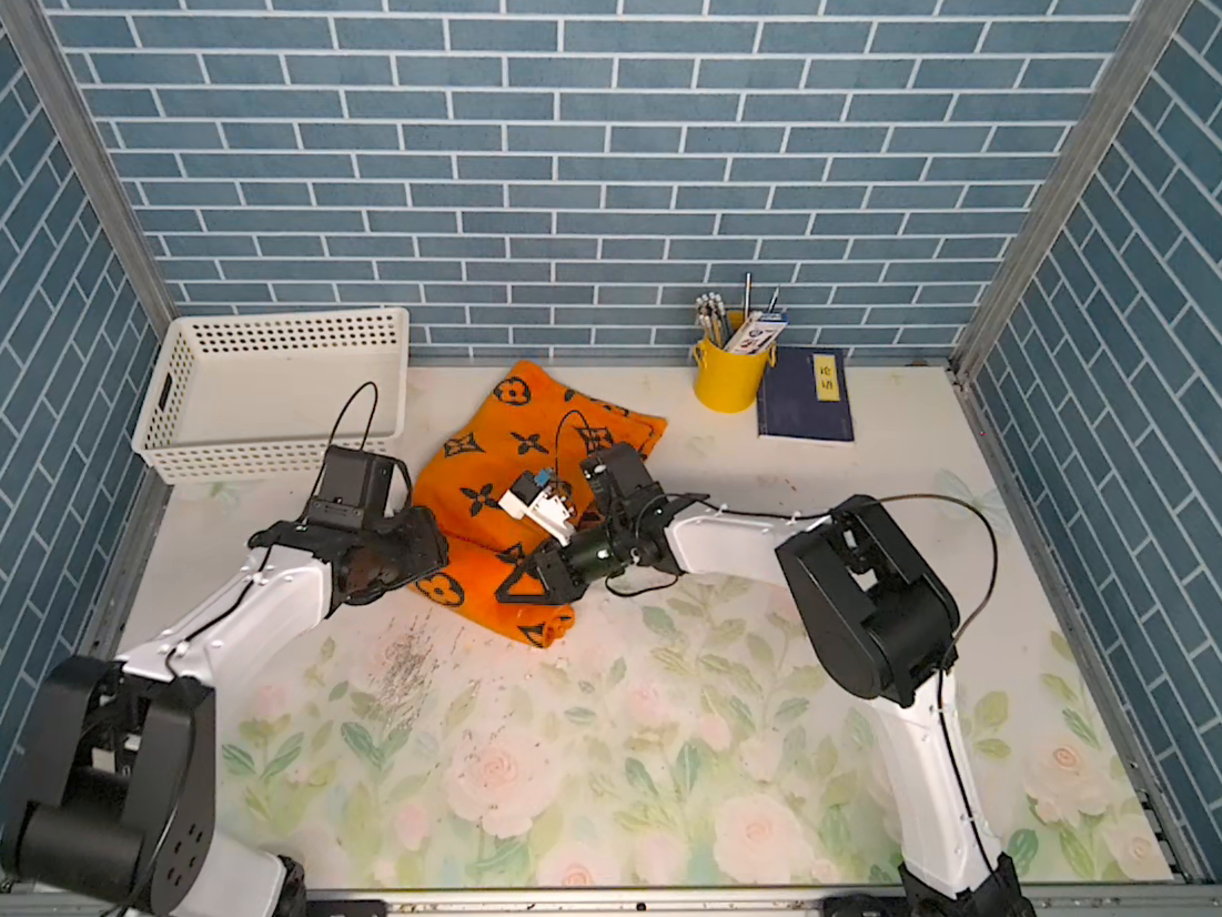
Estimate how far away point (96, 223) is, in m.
1.034
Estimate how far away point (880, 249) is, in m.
1.116
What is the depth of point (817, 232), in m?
1.093
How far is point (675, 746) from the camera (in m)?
0.871
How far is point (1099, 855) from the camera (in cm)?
80.9
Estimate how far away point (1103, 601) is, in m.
0.983
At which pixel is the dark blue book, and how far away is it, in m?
(806, 394), 1.194 m
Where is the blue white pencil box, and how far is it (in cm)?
(759, 329), 104.2 cm
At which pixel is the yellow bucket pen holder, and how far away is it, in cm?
(725, 382), 115.4 cm
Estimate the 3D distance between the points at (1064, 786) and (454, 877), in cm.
63.6
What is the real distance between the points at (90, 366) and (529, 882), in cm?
78.3
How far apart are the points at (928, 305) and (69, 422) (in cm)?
115.6
